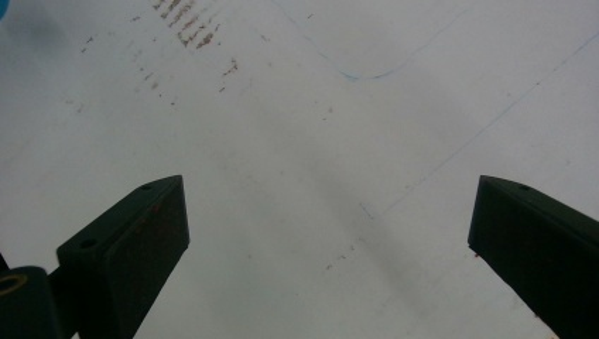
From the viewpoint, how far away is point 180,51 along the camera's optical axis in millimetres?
245

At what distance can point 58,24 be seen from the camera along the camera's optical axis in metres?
0.265

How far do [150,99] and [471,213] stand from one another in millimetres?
250

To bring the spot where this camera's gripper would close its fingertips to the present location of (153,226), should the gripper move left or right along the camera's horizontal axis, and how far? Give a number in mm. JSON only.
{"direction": "left", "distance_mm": 44}

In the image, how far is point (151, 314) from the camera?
0.734 feet

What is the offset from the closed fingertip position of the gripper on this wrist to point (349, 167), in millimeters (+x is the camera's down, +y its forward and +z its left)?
(-8, 104, -27)

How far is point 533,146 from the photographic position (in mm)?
200

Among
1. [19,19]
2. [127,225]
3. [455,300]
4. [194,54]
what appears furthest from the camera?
[19,19]

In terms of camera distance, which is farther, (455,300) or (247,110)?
(247,110)

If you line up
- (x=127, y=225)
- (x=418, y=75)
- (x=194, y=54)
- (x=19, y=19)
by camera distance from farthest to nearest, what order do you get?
(x=19, y=19)
(x=194, y=54)
(x=418, y=75)
(x=127, y=225)

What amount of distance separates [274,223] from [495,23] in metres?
0.210

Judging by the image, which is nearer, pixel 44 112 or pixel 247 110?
pixel 247 110

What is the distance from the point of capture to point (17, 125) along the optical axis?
259 mm

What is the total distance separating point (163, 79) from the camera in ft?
0.802

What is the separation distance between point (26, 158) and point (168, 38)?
156 millimetres

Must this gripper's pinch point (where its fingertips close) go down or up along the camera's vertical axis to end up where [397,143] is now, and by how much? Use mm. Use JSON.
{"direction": "up", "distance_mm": 24}

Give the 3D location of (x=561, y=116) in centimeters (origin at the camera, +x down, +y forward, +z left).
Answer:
(-3.5, 20.0, -17.2)

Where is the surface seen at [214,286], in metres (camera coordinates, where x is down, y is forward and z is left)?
(0.084, 0.220, 0.061)

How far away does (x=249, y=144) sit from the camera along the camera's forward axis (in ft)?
0.749

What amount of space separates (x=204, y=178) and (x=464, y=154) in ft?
0.605

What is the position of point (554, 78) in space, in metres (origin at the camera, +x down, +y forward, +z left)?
(-0.061, 0.204, -0.171)

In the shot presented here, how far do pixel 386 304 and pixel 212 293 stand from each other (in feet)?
0.396

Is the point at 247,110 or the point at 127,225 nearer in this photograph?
the point at 127,225

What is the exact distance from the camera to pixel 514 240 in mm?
79

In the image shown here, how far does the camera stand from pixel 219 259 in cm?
22.1

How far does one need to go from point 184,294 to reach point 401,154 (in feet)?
0.606

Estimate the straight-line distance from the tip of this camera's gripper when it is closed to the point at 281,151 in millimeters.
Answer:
115
